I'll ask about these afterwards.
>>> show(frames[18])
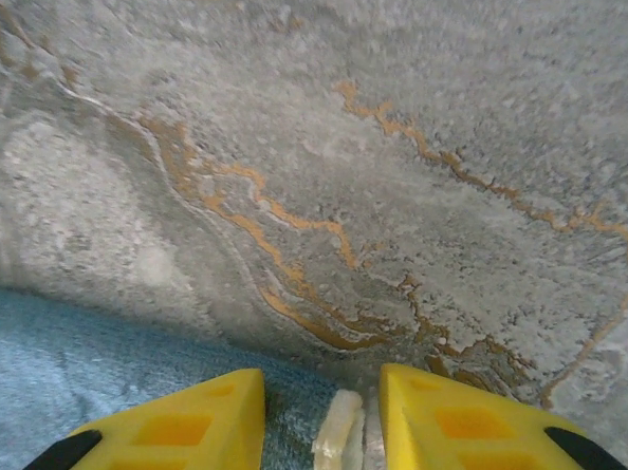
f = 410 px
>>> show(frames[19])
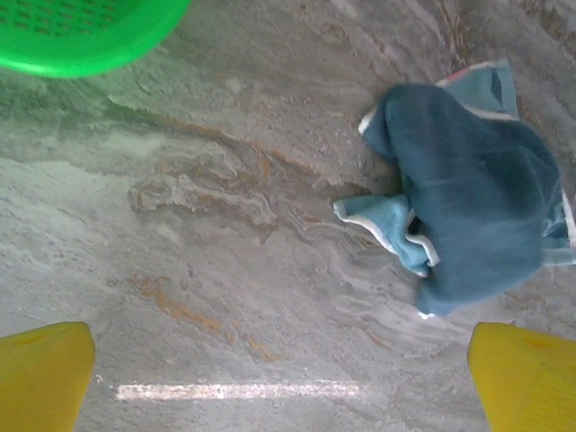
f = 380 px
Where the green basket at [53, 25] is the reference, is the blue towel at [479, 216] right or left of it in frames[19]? Right.
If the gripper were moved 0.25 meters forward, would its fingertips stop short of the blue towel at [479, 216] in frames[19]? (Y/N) N.
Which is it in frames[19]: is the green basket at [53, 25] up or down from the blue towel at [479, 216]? Up.
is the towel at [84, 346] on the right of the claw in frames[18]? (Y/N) N.
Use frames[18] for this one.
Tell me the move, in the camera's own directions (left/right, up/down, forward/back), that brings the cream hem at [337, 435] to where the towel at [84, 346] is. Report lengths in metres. 0.071 meters to the left, 0.012 meters up and 0.027 meters forward.
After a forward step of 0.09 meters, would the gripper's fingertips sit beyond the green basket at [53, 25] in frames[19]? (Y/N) N.
